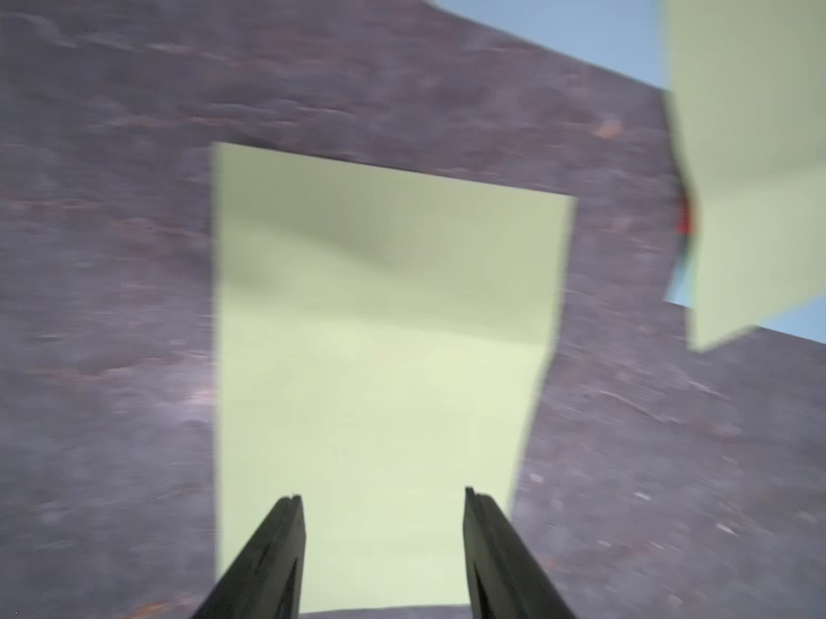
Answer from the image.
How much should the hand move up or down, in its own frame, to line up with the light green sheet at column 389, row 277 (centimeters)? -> 3 cm up
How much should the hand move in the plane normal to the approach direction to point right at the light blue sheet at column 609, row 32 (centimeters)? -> 9 cm right, 12 cm up
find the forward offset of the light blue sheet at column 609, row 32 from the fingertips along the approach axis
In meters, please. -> ~0.12 m
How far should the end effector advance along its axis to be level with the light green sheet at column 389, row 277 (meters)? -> ~0.08 m
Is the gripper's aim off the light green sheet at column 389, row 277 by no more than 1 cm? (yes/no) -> no
